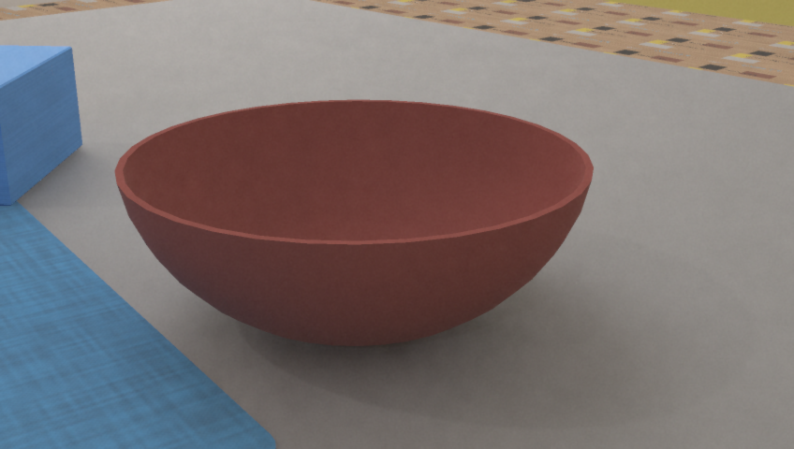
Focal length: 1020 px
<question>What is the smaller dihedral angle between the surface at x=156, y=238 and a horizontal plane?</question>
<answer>about 74 degrees</answer>
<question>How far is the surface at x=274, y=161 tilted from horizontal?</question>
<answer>about 64 degrees</answer>
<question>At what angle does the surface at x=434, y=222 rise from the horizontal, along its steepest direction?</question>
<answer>about 40 degrees</answer>
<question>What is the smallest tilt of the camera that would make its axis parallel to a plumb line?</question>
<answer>about 69 degrees</answer>
